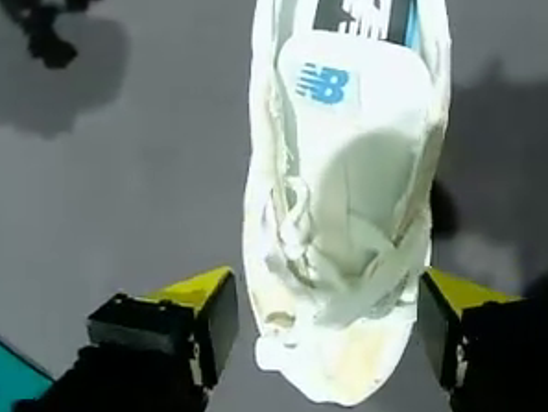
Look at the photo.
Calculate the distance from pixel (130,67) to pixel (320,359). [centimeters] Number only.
23.4
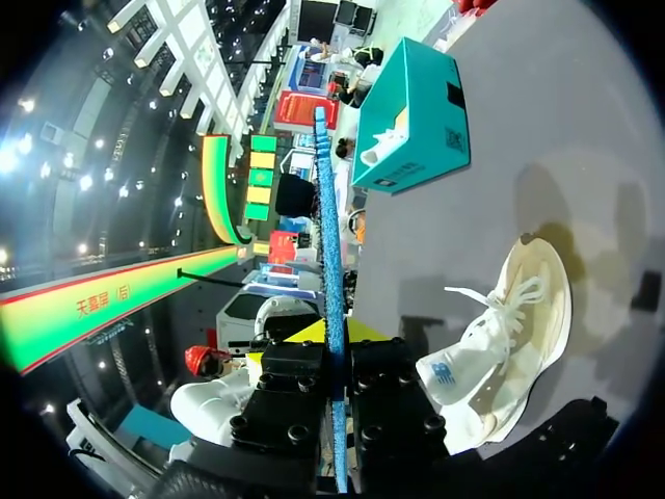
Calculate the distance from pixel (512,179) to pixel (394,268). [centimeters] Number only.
43.0
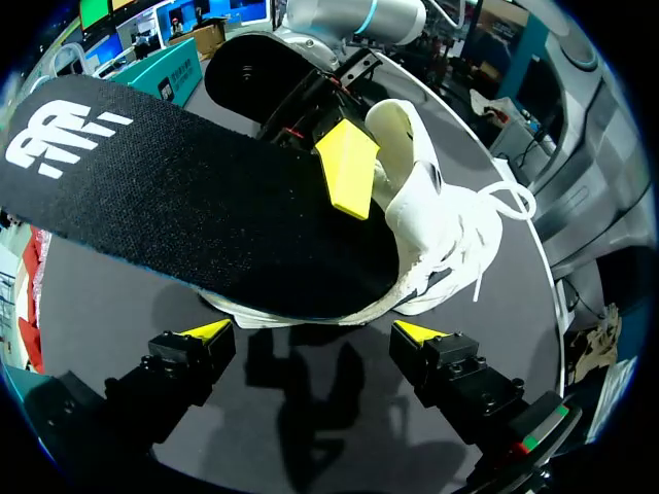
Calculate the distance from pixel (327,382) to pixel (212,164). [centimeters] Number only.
18.0
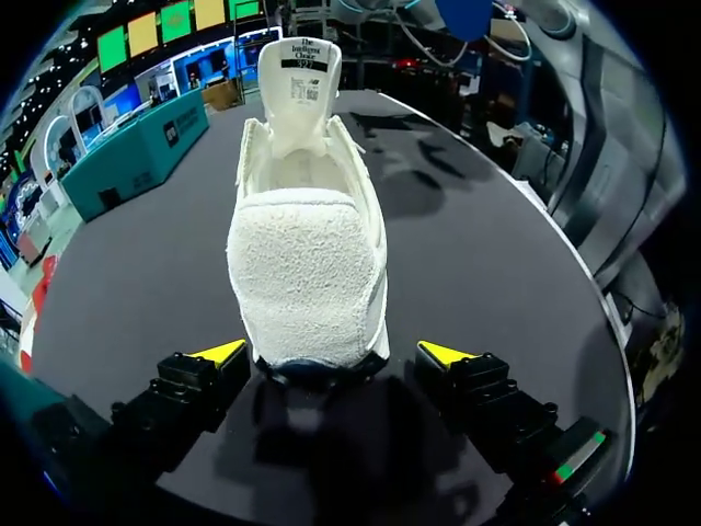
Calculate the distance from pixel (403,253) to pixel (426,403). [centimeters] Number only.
13.0
